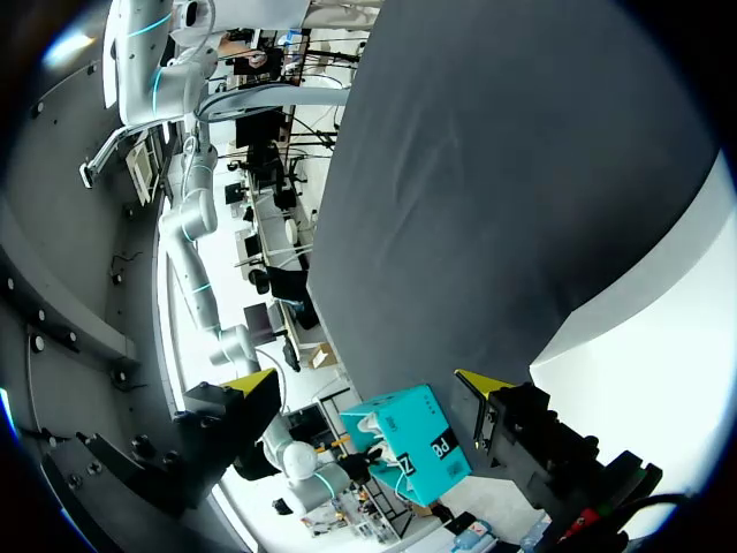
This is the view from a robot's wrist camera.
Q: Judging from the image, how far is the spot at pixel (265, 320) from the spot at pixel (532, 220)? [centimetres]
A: approximately 349.8 cm
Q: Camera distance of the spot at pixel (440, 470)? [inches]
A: approximately 16.7 in
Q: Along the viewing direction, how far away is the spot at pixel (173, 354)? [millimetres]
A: approximately 2352 mm
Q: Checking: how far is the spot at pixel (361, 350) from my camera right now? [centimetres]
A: approximately 86.1 cm
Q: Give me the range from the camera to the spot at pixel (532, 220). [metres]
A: approximately 0.248 m
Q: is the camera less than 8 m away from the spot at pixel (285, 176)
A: yes
